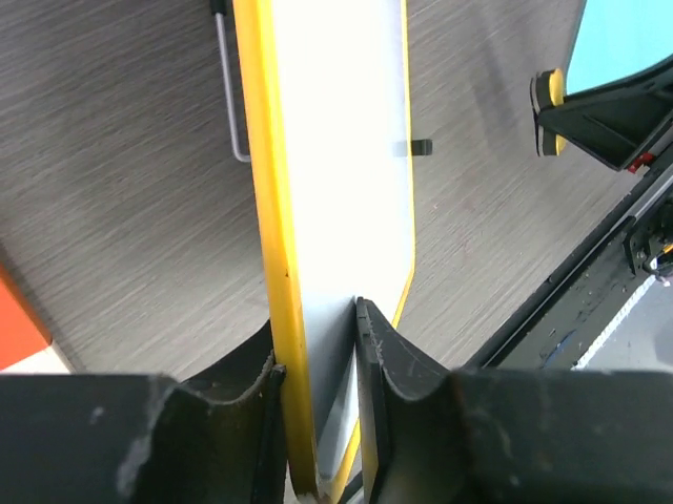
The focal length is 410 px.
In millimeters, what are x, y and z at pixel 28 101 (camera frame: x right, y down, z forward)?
(-174, -86, 230)

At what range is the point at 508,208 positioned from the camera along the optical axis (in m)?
0.445

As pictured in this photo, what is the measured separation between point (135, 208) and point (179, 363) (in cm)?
11.4

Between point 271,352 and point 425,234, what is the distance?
1.034 feet

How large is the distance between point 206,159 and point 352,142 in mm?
170

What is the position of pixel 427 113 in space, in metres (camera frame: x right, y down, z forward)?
(0.081, -0.127, 0.371)

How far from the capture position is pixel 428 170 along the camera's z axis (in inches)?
15.02

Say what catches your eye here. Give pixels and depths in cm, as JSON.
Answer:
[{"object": "board", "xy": [337, 156], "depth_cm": 12.4}]

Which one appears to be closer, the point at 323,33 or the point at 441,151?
the point at 323,33

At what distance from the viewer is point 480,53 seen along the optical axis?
391 millimetres

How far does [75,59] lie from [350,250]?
0.711ft

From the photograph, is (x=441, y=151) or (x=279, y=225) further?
(x=441, y=151)

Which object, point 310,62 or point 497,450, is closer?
point 497,450

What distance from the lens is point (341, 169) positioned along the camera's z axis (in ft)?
0.419

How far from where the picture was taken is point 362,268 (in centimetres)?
15.6

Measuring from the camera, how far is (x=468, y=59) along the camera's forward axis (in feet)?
1.264

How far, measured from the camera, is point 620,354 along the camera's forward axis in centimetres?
62.0

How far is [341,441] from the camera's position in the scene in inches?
4.90
